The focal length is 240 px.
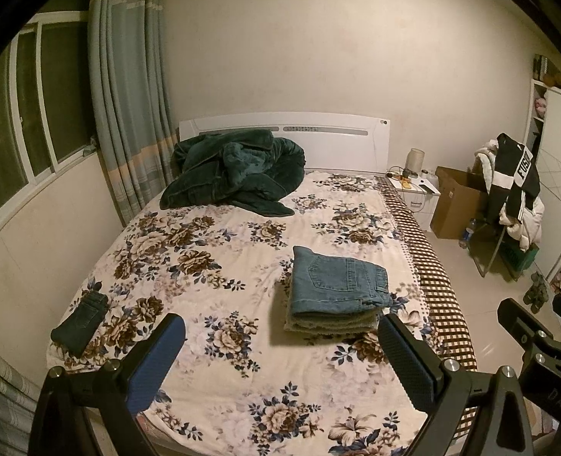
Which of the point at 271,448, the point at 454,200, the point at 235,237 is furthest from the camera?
the point at 454,200

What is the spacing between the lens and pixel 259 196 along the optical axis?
1755 mm

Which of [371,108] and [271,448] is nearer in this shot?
[271,448]

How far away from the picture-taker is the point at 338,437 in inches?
21.96

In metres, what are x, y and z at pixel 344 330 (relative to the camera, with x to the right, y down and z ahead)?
(0.255, 0.401, 0.844)

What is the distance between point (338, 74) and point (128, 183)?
2275mm

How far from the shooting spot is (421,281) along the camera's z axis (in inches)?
42.76

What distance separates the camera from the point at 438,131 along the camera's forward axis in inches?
82.48

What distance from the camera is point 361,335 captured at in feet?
2.940

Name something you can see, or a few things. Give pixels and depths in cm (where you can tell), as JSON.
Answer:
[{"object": "small dark folded garment", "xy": [81, 322]}, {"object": "bed", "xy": [240, 369], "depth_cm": 78.6}, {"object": "pants", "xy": [335, 288], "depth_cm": 83.6}, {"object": "white headboard", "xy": [339, 135], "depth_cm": 229.2}, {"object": "rumpled dark green blanket", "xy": [236, 173], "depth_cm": 169.6}]

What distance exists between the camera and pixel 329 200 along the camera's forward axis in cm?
186.1

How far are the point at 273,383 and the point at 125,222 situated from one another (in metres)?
1.853

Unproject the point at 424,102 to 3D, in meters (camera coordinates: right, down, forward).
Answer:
(1.563, -1.420, 1.966)

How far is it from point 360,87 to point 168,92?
207.5cm

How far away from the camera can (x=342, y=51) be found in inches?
73.17

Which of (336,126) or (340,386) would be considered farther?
(336,126)

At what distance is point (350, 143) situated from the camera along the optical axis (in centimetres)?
231.4

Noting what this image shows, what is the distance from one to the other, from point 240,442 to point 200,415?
17.7 cm
